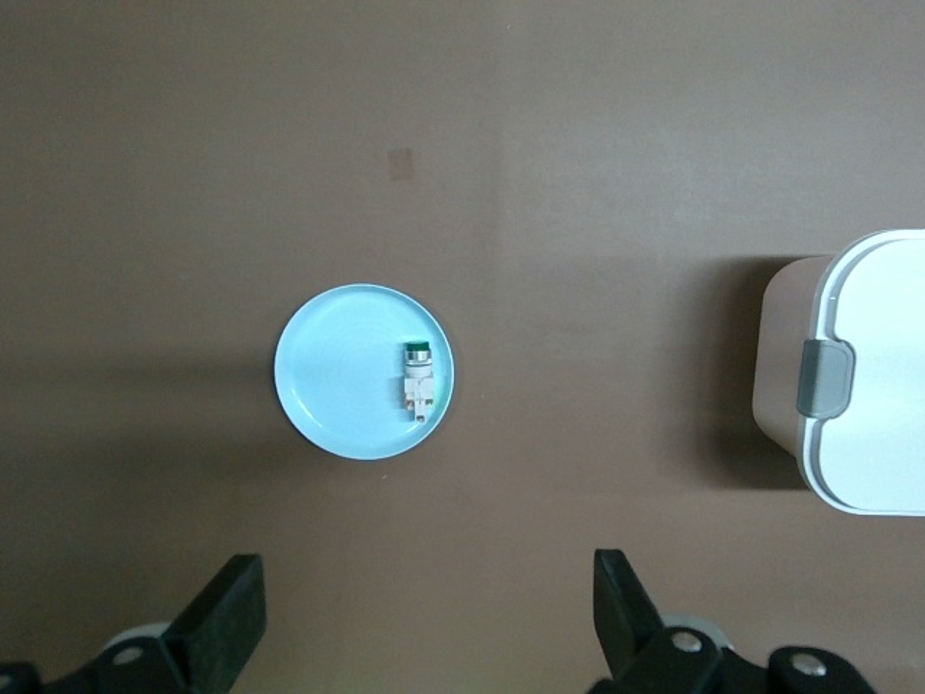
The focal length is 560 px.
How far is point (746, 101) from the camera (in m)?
0.562
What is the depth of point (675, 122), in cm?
56.4
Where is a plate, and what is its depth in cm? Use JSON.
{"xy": [340, 378], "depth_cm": 59.1}
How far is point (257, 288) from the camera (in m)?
0.579
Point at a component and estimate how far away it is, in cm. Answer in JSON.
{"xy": [415, 380], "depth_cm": 56.4}
